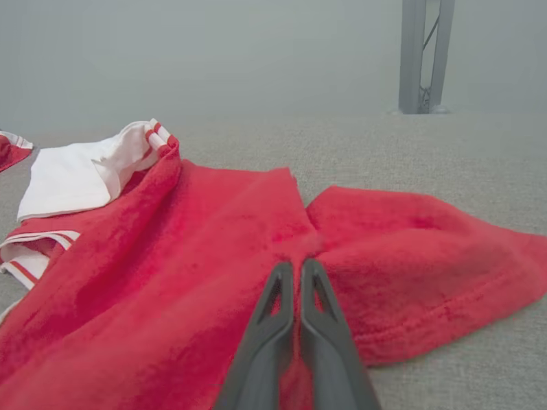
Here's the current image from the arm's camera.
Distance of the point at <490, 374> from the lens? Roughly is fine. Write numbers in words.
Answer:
one hundred fifteen millimetres
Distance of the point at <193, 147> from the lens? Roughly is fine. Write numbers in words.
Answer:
three hundred thirty-one millimetres
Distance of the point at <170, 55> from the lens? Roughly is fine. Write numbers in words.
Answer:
six hundred forty-seven millimetres
